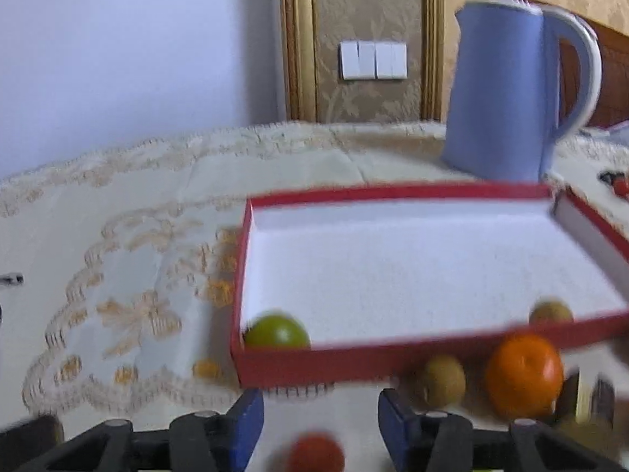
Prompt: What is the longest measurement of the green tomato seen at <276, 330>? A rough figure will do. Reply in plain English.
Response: I'd guess 3 cm.

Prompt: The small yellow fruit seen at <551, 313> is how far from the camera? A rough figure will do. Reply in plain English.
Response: The depth is 22 cm.

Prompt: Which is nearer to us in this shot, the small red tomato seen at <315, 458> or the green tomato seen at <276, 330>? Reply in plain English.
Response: The small red tomato, it seems.

